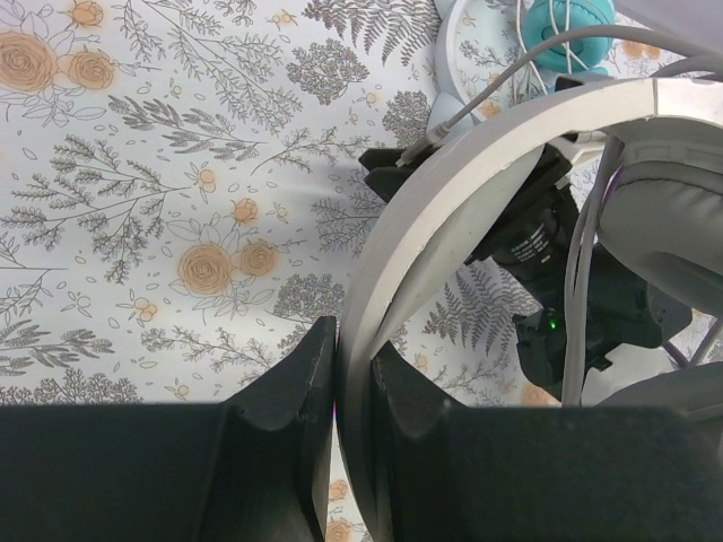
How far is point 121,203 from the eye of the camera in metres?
0.32

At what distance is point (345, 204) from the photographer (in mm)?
389

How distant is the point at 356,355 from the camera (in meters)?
0.11

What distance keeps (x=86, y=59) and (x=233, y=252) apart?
169 mm

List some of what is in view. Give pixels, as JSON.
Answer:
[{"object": "thin grey cable", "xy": [497, 86]}]

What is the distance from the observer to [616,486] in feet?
0.10

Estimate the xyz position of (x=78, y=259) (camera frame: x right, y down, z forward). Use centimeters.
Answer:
(-19.2, -1.1, 30.7)

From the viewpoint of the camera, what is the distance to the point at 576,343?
0.654 feet

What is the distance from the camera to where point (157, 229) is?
32.7 cm

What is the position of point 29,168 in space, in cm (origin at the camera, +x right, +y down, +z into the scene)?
(-21.8, -7.2, 29.5)

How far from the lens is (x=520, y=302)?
1.545 ft

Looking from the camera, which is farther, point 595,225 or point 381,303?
point 595,225

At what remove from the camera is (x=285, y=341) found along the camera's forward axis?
0.37 m

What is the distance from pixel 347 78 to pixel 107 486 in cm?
40.6

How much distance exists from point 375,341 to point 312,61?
0.33 metres

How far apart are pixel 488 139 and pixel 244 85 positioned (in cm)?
29.6

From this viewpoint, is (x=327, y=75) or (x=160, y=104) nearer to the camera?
(x=160, y=104)
